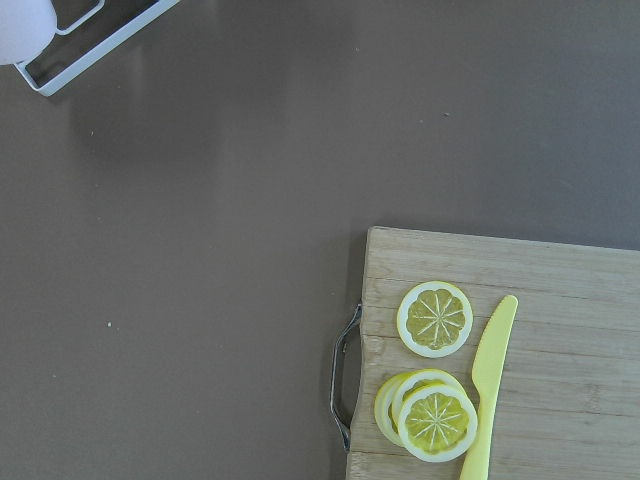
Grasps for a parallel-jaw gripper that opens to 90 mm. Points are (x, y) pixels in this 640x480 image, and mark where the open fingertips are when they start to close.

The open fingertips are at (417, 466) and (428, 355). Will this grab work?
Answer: Yes

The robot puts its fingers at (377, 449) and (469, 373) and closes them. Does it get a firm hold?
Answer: Yes

